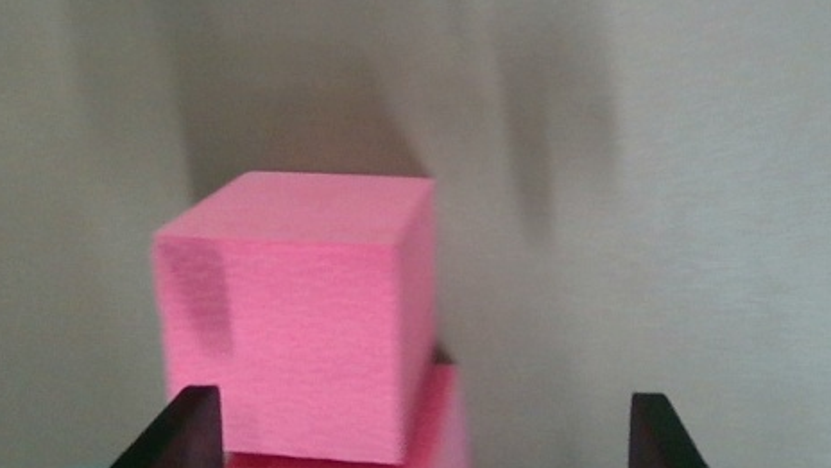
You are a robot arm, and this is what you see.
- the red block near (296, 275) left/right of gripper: left
